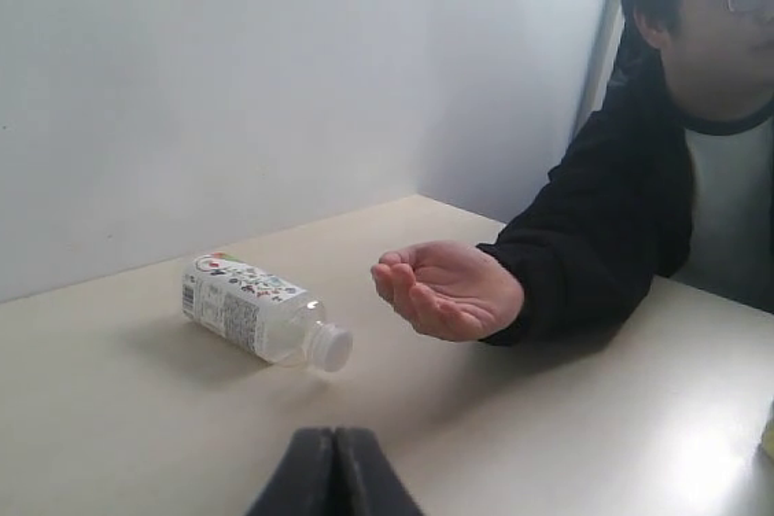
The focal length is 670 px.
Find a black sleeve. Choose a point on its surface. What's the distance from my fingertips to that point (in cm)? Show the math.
Where the fingertips would meet: at (341, 478), depth: about 12.0 cm
Black sleeve: at (583, 250), depth: about 65.4 cm
Ahead = object depth - fingertip depth = 65.4 - 12.0 = 53.4 cm
Right of the fingertips: about 24.1 cm
Down from the fingertips: about -7.9 cm
Straight-line distance = sqrt(ahead^2 + right^2 + down^2) = sqrt(53.4^2 + 24.1^2 + (-7.9)^2) = 59.1 cm
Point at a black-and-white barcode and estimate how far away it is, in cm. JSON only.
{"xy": [239, 314], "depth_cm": 57.8}
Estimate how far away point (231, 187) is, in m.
0.80
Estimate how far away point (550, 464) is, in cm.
50.1
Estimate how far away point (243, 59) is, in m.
0.75
